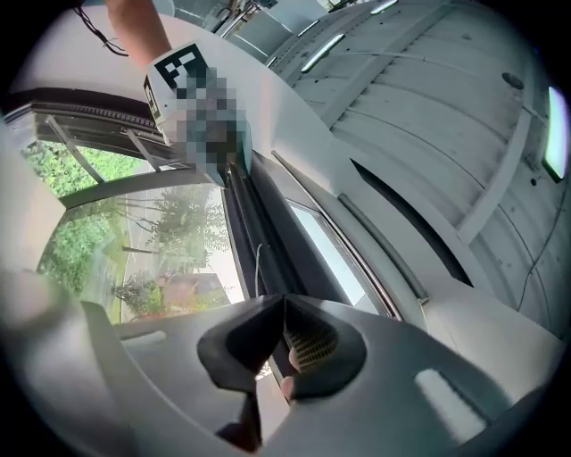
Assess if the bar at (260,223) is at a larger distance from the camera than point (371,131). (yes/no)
No.

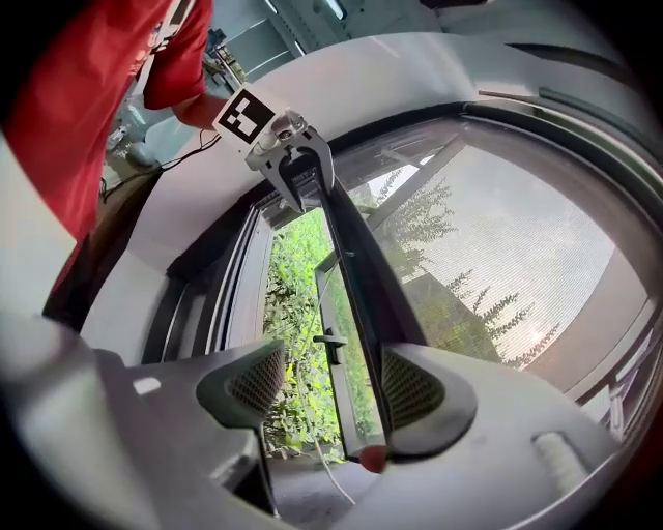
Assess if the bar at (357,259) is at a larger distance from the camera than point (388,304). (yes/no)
Yes.

